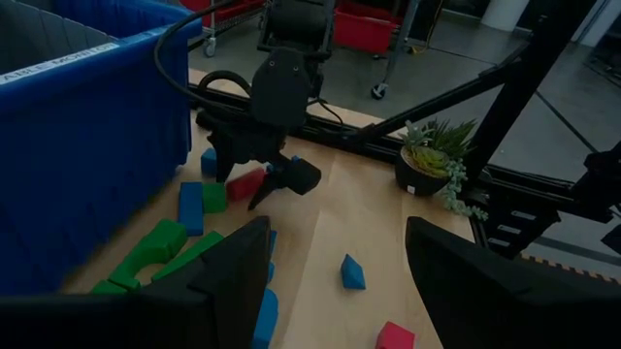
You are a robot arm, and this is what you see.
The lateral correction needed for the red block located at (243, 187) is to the left.
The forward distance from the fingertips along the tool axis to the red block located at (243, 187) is 0.328 m.
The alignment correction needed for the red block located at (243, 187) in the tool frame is 0.113 m left and 0.115 m down.
